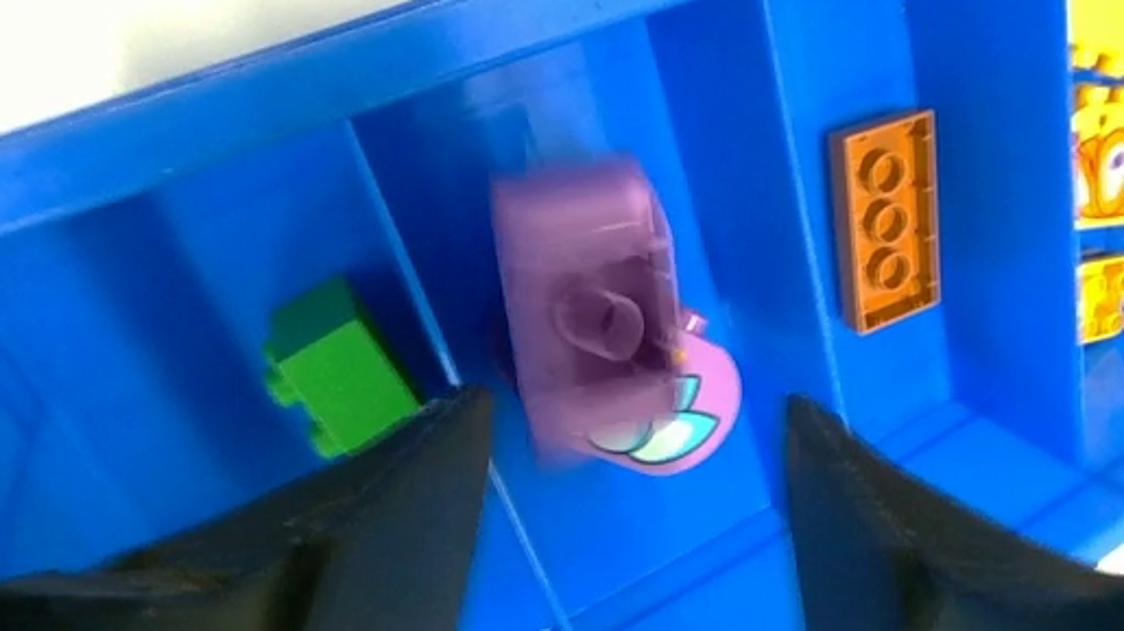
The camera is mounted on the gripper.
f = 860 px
Query: If a tool must reach the yellow block located at 1118,18 from the side not facing the orange-brown block located at 880,164, is that right or left, from the camera's view?
1: left 2: right
Result: 2
Query: Always grabbing the rightmost remaining item in view, which of the yellow block located at 1118,18 or the orange-brown block located at 880,164 gets picked second?
1: the yellow block 2: the orange-brown block
Result: 2
